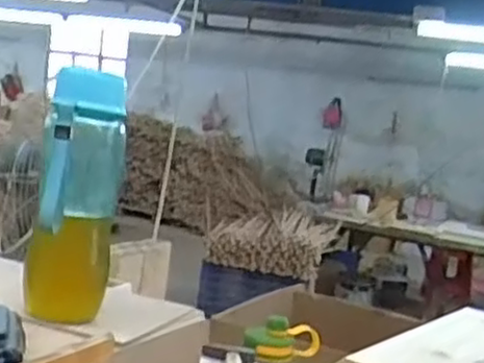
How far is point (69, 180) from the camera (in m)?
0.662
